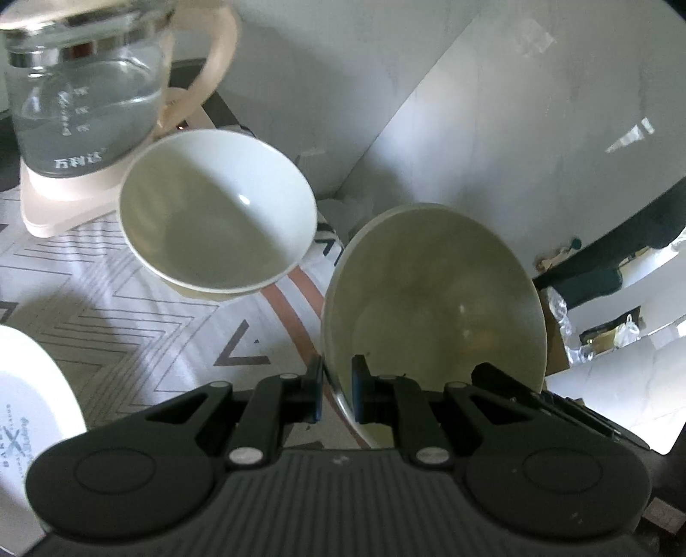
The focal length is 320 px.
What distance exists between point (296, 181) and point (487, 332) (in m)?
0.189

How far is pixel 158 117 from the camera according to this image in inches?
8.94

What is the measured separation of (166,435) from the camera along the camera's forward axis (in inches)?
2.40

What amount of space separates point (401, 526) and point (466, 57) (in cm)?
84.3

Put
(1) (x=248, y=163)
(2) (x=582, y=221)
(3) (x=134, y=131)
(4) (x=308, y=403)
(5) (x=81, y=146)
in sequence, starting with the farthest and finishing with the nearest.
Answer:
(2) (x=582, y=221) → (1) (x=248, y=163) → (3) (x=134, y=131) → (5) (x=81, y=146) → (4) (x=308, y=403)

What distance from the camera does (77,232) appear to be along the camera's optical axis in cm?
21.1

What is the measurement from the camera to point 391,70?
583mm

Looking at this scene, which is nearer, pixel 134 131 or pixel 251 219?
pixel 134 131

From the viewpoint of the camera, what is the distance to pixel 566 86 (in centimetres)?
45.0

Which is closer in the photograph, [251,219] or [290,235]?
[290,235]

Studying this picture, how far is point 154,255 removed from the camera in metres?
0.223

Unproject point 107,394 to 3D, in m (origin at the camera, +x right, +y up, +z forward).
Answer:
(-0.170, -0.079, 0.180)

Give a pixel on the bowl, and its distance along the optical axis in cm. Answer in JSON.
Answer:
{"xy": [433, 300], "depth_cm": 21.5}

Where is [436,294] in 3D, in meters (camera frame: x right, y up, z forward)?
(0.067, -0.005, 0.213)

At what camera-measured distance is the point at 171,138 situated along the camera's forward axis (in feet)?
0.693

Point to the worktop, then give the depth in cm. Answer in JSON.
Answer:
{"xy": [129, 279], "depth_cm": 22.2}

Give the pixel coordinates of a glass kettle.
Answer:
(90, 93)

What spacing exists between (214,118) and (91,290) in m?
0.259

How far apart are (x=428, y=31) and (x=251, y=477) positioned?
763 millimetres

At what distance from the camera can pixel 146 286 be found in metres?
0.228
